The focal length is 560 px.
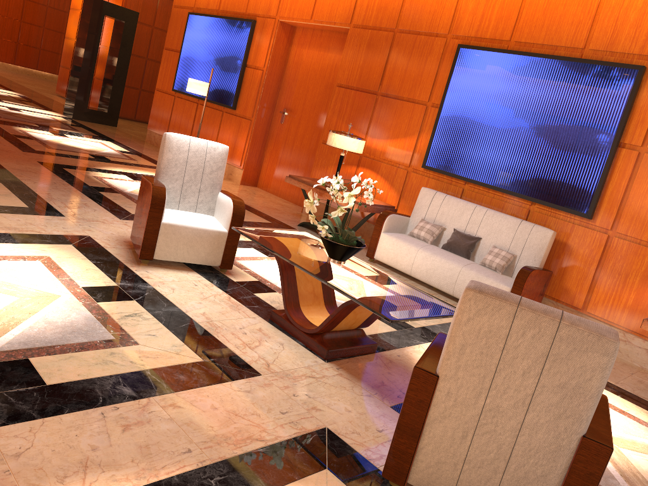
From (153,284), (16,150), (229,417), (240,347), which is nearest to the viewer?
(229,417)

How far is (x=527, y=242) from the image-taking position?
545cm

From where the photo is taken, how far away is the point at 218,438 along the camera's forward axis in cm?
236

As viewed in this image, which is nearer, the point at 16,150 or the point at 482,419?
the point at 482,419

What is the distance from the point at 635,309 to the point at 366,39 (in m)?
4.54

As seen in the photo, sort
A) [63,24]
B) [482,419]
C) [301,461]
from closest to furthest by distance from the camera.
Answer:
[482,419] < [301,461] < [63,24]

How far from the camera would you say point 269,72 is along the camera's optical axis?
8.82 metres

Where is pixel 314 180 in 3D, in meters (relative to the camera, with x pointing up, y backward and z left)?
(0.52, -7.16, 0.12)

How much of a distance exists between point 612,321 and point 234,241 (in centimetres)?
353

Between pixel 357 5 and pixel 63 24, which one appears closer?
pixel 357 5

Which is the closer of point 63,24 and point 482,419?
point 482,419

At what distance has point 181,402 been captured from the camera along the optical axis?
255cm

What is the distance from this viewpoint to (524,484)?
2.10 metres

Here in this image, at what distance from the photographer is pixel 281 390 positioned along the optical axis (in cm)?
290

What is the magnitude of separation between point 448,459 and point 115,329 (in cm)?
188

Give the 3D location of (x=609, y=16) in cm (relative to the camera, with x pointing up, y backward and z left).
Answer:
(194, -532, -271)

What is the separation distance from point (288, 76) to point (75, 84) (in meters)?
5.37

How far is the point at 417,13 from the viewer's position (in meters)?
6.84

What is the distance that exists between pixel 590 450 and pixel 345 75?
6.30 meters

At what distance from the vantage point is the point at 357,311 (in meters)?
3.48

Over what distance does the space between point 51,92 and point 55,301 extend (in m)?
15.5

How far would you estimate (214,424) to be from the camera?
2.46 meters

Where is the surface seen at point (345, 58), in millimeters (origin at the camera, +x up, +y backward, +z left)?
(2200, -7613, -288)
